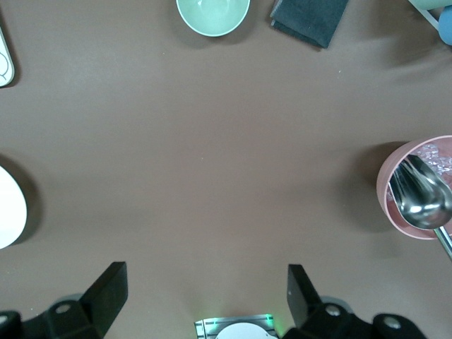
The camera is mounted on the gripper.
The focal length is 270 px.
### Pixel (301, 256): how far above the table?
about 0.0 cm

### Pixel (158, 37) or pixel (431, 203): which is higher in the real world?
pixel (431, 203)

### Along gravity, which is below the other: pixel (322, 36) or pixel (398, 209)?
pixel (322, 36)

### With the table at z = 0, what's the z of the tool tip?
about 40.7 cm

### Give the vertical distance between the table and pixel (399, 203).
about 6.1 cm

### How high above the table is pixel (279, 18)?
about 2.5 cm

